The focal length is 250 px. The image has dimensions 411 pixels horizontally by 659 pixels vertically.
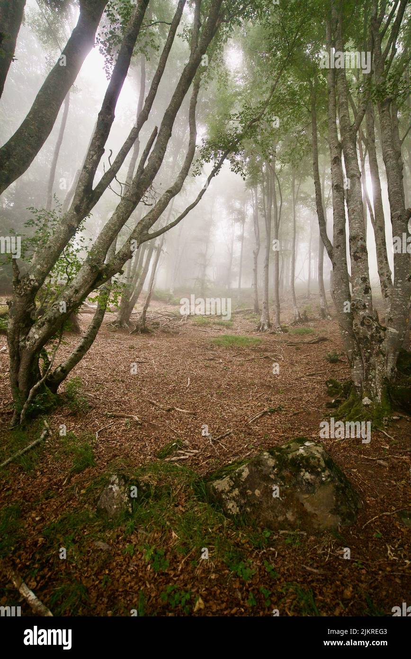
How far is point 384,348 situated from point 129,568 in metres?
5.94

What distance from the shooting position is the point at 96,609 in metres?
2.24

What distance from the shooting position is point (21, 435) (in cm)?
410

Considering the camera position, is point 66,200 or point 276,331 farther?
point 66,200

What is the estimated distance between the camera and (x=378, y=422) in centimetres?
455

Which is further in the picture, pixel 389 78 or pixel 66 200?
pixel 66 200

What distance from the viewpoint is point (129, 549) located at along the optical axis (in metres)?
2.67

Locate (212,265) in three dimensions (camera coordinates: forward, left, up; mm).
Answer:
(54156, -1460, 13539)

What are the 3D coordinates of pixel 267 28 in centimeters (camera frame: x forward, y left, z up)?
(848, -207, 1001)

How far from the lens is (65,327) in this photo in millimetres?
4875

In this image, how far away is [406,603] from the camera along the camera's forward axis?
2.15m

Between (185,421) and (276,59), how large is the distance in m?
11.6

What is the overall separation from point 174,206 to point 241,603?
3847cm

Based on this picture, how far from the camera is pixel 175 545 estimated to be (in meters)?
2.71

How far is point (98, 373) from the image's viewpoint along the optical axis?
23.3ft

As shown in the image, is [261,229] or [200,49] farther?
[261,229]

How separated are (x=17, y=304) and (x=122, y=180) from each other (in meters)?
27.6

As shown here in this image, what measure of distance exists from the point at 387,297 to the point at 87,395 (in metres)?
8.08

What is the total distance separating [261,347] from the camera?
37.1 feet

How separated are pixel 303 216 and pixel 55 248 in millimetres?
39000

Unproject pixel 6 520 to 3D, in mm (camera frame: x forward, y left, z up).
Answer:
(2852, 2223, -2139)

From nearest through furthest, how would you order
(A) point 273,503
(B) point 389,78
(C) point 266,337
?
(A) point 273,503 → (B) point 389,78 → (C) point 266,337

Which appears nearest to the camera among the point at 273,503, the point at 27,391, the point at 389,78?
the point at 273,503
